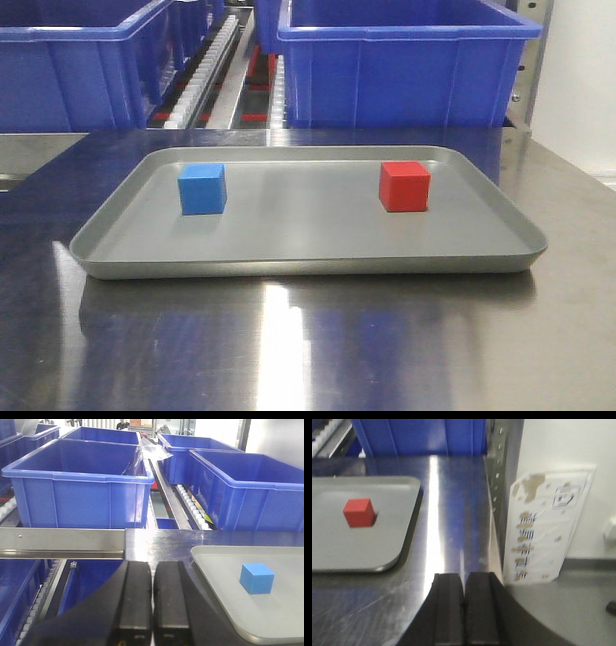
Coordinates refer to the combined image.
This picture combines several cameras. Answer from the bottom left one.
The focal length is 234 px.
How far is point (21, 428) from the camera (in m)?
1.060
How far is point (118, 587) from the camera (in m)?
0.092
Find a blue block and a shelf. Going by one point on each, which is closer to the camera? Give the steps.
Blue block: at (256, 578), depth ≈ 35.8 cm
Shelf: at (62, 543), depth ≈ 62.4 cm
Compare the depths: 35.8 < 62.4
Answer: blue block
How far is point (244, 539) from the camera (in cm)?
58.9
